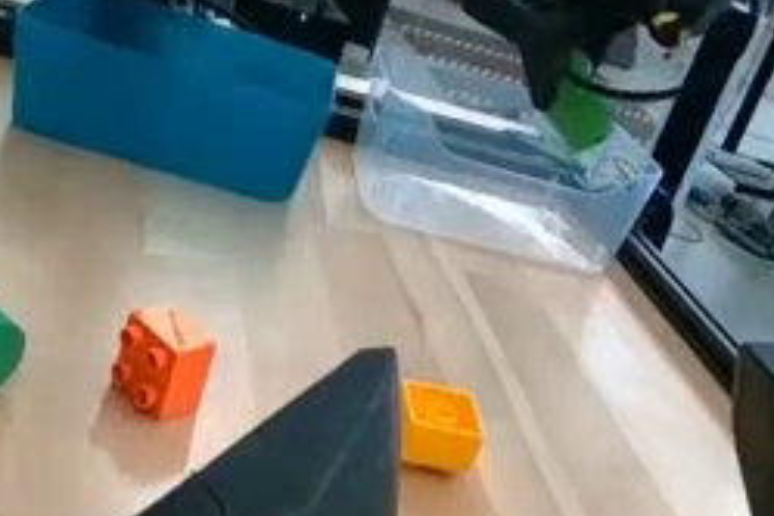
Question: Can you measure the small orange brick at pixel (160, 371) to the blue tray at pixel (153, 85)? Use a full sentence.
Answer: Taking depth into account, the small orange brick at pixel (160, 371) and the blue tray at pixel (153, 85) are 25.0 cm apart.

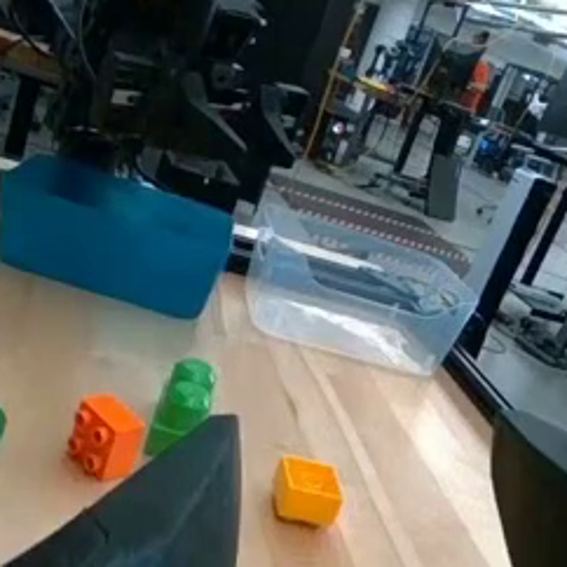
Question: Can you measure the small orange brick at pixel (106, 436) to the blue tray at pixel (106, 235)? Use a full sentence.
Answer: Taking depth into account, the small orange brick at pixel (106, 436) and the blue tray at pixel (106, 235) are 24.9 cm apart.

